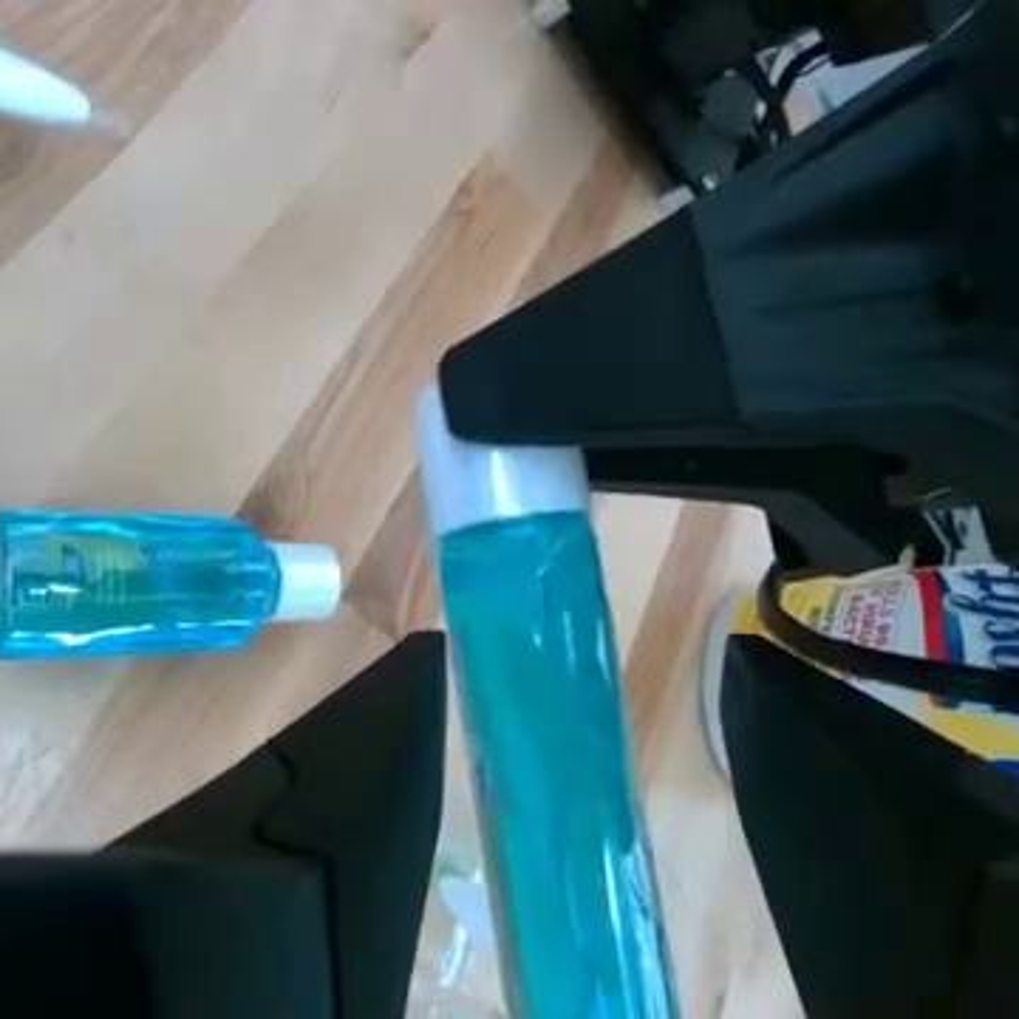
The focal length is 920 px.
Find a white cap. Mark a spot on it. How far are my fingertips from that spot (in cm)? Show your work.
Where the fingertips would meet: pixel (586, 668), depth ≈ 10.9 cm
White cap: pixel (307, 561), depth ≈ 26.0 cm
Ahead = object depth - fingertip depth = 26.0 - 10.9 = 15.1 cm
Right of the fingertips ≈ -6.4 cm
Down from the fingertips ≈ -0.4 cm
Total distance = √(ahead² + right² + down²) = √(15.1² + (-6.4)² + (-0.4)²) = 16.4 cm
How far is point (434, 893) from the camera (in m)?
0.300
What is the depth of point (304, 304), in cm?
29.6
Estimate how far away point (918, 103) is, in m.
0.109
